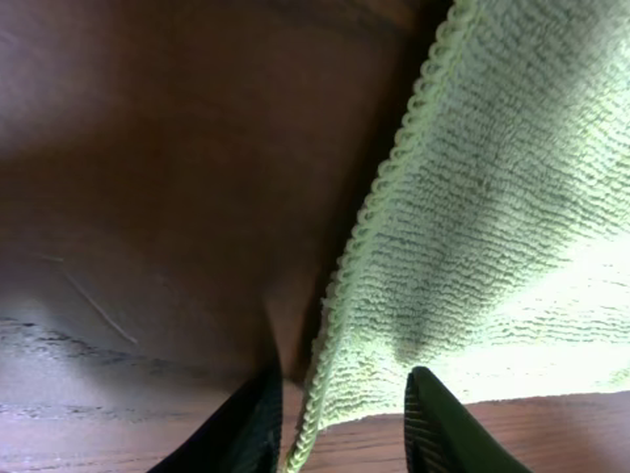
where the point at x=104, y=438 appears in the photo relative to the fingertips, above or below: Below.
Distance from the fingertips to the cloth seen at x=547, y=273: 64 mm.
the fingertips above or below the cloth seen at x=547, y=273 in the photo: Below.
